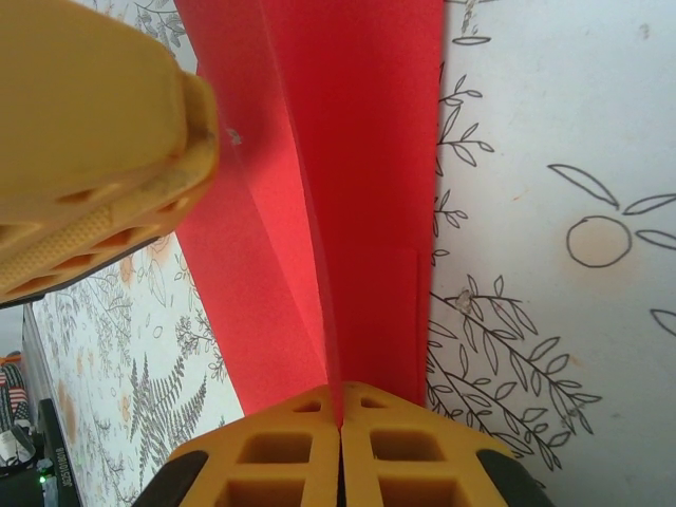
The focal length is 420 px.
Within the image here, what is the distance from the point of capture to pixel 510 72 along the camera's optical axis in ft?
0.234

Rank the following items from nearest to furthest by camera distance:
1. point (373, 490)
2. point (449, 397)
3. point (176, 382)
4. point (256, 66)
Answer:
1. point (373, 490)
2. point (449, 397)
3. point (256, 66)
4. point (176, 382)

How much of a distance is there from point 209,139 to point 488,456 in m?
0.064

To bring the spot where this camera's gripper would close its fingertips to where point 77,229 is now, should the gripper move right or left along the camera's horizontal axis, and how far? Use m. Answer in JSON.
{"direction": "left", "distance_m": 0.042}

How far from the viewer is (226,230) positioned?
129 mm

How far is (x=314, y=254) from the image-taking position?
0.311 ft

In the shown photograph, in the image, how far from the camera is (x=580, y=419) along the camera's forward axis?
2.52 inches

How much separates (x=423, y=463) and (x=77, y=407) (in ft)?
1.183

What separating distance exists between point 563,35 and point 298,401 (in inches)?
3.09

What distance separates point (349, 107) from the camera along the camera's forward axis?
0.300ft

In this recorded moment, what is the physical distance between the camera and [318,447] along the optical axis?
0.216 feet

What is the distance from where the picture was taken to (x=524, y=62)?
70 mm

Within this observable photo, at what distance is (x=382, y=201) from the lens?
89mm

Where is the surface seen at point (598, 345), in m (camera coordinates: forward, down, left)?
(0.062, 0.014, -0.039)

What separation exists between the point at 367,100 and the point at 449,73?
0.018m

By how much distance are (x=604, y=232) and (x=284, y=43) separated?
80 mm

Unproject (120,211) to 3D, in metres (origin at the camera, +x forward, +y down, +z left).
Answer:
(0.064, -0.006, 0.034)

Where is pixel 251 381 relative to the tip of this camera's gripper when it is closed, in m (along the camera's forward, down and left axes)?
(0.032, 0.005, 0.027)

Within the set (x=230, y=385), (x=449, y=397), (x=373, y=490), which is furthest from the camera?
(x=230, y=385)

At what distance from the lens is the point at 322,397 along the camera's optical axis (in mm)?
83

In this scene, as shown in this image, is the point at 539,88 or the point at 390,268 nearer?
the point at 539,88

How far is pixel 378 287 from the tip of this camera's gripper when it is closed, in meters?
0.028

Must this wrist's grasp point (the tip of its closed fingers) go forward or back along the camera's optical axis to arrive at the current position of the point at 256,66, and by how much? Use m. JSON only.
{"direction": "forward", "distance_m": 0.026}

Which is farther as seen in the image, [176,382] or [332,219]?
[176,382]

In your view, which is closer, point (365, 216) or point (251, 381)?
point (365, 216)

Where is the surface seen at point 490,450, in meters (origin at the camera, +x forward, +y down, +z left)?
(0.064, 0.031, -0.023)

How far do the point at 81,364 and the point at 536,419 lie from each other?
1.119ft
